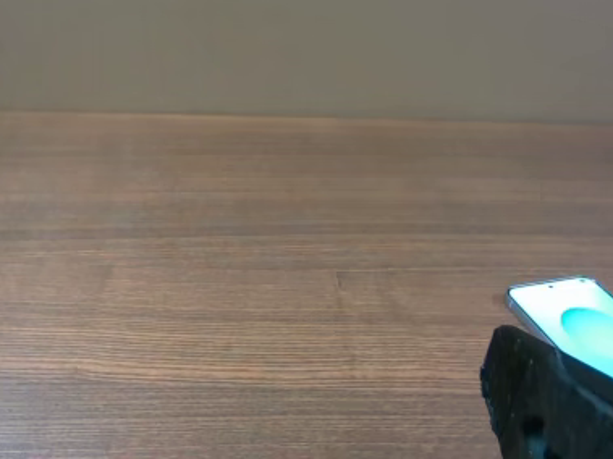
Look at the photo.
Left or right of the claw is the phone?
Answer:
right
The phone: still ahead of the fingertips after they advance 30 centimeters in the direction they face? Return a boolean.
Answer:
False
